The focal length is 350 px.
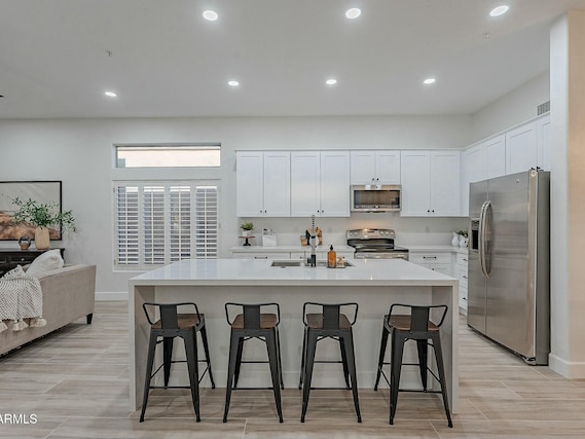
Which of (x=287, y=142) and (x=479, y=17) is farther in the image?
(x=287, y=142)

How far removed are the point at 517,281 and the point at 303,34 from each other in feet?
10.2

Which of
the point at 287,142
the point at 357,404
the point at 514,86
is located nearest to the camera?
the point at 357,404

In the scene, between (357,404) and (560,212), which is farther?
(560,212)

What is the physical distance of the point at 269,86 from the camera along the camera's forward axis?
4543mm

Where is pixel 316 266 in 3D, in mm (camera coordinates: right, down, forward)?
(214, 428, 3160)

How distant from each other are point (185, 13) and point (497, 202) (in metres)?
3.53

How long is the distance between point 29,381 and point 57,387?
1.01 ft

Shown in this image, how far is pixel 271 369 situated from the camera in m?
2.31

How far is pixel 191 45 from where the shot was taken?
346 centimetres

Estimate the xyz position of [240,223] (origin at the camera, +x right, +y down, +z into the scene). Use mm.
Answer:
(-890, 71, 5944)

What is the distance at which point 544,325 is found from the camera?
128 inches

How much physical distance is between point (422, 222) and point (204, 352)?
437 cm

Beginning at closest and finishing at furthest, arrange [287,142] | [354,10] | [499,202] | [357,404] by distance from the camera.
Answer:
[357,404]
[354,10]
[499,202]
[287,142]

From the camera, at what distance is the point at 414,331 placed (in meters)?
2.31

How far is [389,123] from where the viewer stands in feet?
19.3

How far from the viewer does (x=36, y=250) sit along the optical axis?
18.3 ft

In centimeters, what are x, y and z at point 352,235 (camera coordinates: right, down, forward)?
(100, 28, 584)

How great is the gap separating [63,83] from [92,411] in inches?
156

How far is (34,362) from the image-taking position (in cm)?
336

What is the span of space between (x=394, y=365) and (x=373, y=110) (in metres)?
4.29

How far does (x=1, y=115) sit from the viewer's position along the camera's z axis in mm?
5815

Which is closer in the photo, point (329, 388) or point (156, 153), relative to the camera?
point (329, 388)
